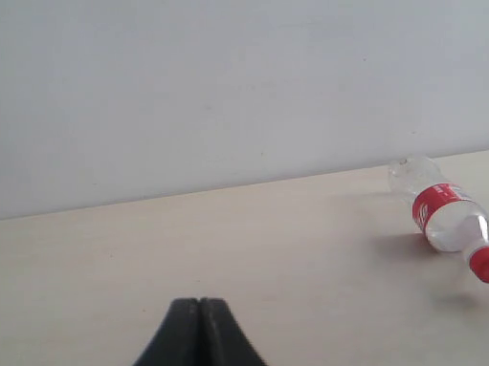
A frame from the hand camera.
Which direction of camera yaw, left or right, would take the red cap located at (488, 262) farther from the middle of the image?
Answer: left
If you stood behind the camera looking the way it points, which hand would be on the side of the bottle located at (455, 225): left or right?
Answer: right
